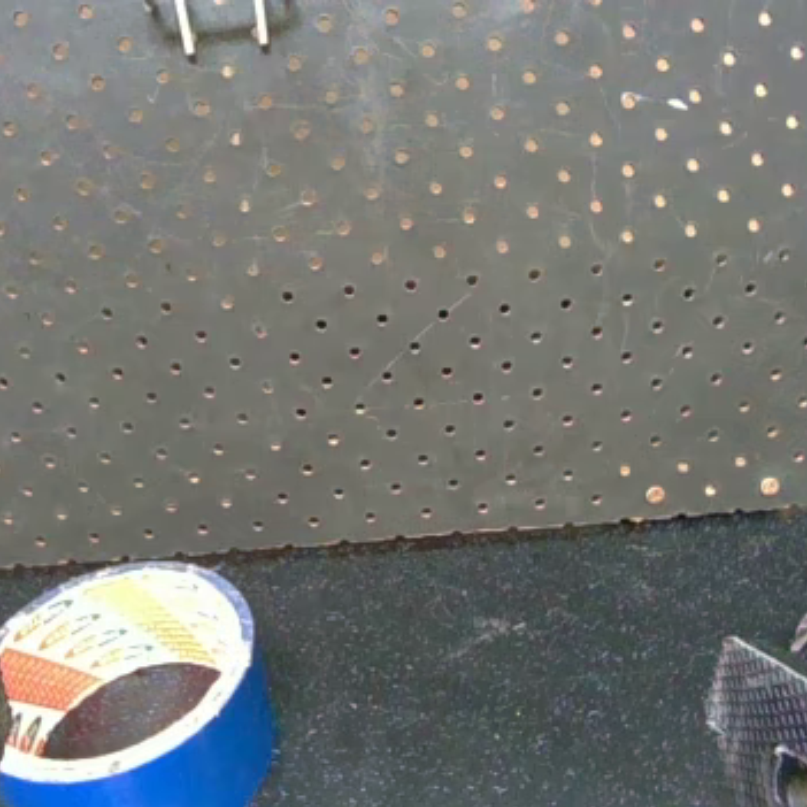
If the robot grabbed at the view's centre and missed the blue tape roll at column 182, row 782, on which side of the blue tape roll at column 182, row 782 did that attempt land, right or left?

Right

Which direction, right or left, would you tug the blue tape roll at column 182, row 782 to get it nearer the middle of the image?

Right

